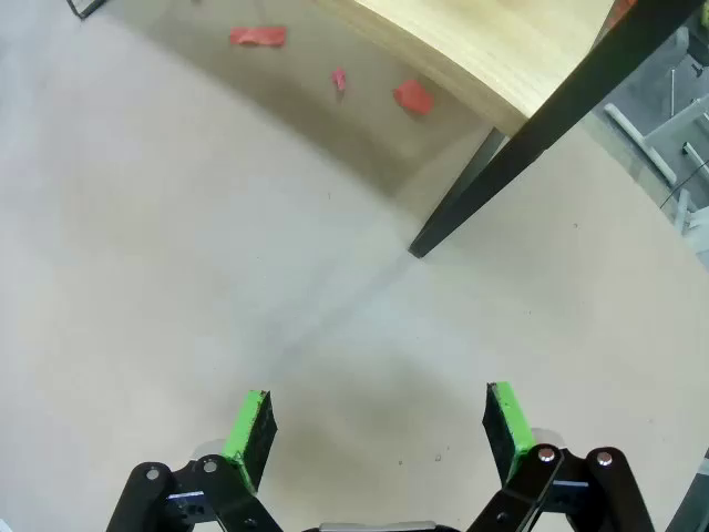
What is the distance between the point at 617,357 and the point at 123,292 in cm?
38.2

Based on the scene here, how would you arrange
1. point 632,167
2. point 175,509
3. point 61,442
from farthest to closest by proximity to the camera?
point 632,167, point 61,442, point 175,509

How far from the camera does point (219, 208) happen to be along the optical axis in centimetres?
26.0

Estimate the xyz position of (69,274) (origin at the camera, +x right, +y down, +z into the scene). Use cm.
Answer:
(-20.7, -0.1, 24.0)

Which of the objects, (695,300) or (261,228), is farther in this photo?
(695,300)

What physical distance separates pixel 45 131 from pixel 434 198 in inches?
12.98

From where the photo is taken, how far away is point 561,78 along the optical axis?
0.389 feet

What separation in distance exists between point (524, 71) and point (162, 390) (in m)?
0.264

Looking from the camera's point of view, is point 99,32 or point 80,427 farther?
point 99,32

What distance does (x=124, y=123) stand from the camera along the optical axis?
0.862 feet

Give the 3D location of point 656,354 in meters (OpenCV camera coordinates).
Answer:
(0.272, 0.071, 0.281)

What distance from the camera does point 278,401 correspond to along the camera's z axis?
0.244 meters

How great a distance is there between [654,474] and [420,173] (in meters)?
0.350

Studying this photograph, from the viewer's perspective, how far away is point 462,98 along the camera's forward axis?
0.125 metres

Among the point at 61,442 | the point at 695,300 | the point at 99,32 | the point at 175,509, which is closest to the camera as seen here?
the point at 175,509

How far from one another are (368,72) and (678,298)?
0.353 meters

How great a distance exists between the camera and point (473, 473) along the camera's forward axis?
249 mm

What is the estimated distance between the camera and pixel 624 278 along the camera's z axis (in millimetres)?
288

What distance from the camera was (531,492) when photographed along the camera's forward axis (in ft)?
0.251

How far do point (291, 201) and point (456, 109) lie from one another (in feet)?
0.498

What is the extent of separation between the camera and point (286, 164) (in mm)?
271

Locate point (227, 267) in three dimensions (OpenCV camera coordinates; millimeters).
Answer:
(-83, -5, 254)

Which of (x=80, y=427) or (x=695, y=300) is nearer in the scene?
(x=80, y=427)
